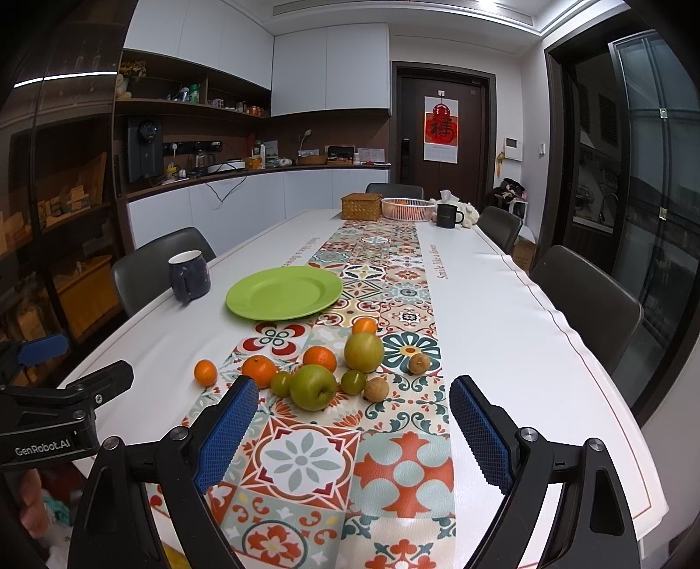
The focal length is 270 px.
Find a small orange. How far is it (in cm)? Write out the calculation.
Pixel: (317, 354)
Endpoints: (304, 353), (336, 362)
Span in pixels = √((336 − 304)² + (362 − 353)²) = 33 px
Actual span ≈ 3.9 cm
Depth = focal length × actual span ÷ span in pixels = 270 × 3.9 ÷ 33 = 31.9 cm
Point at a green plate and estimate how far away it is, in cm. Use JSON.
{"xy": [280, 293], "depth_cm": 50.4}
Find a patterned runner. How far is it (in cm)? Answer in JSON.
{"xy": [351, 482], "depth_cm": 19.7}
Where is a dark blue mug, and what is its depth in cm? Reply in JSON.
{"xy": [190, 281], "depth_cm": 46.9}
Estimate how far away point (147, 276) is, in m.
0.51
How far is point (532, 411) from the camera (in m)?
0.25
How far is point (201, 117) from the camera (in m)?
1.40
